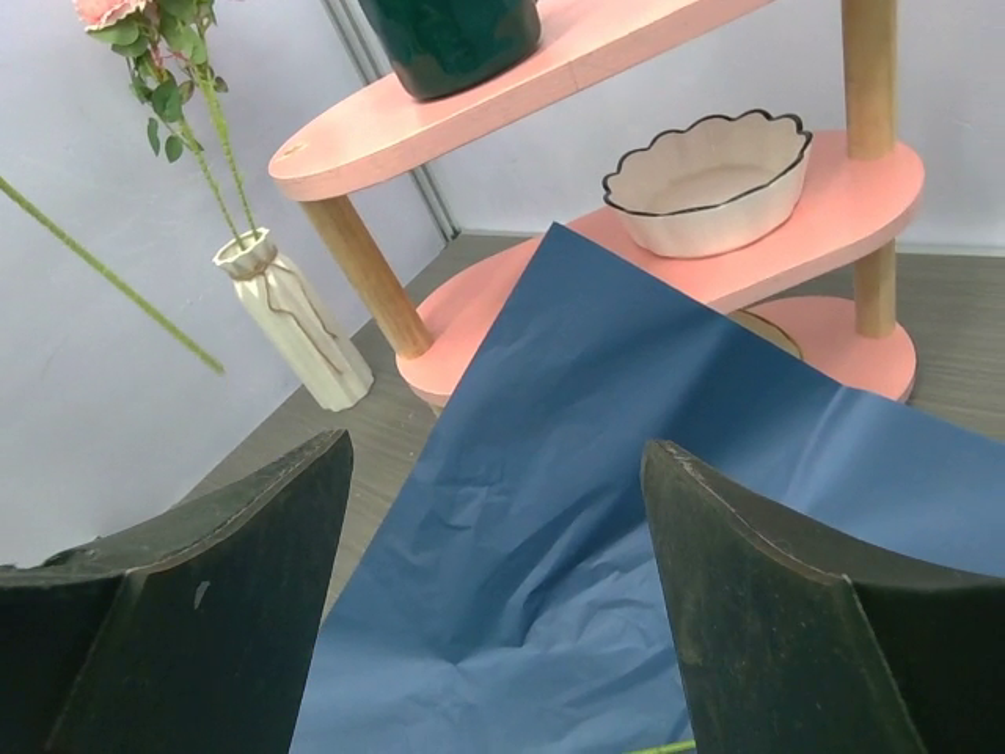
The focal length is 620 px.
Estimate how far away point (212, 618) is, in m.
0.081
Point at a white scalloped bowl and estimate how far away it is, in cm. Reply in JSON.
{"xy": [713, 184], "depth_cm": 46.6}
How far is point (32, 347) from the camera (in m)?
0.717
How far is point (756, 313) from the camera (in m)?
0.594
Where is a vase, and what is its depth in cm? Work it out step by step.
Location: (277, 297)
Endpoints: (269, 340), (319, 302)
Apparent size = √((319 - 269)² + (340 - 302)²) = 63 px
Actual size ≈ 7.5 cm
Distance = focal length × actual size / apparent size = 620 × 7.5 / 63 = 73.8 cm
